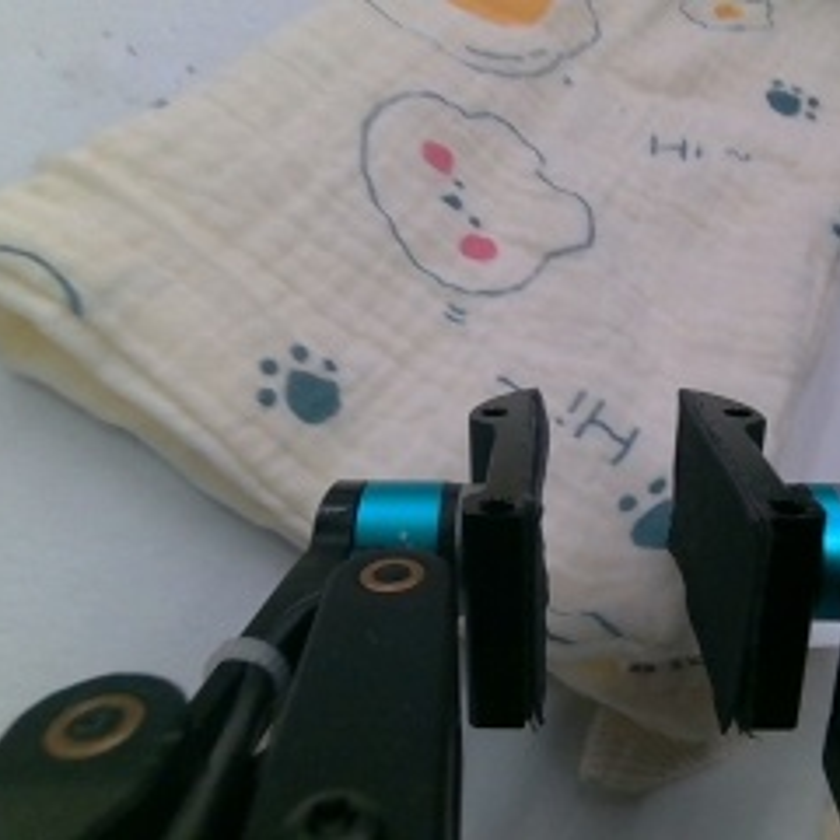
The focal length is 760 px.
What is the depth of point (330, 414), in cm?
12.3
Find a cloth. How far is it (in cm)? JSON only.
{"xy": [488, 197], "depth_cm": 17.5}
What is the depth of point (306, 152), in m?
0.156
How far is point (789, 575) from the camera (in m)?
0.073
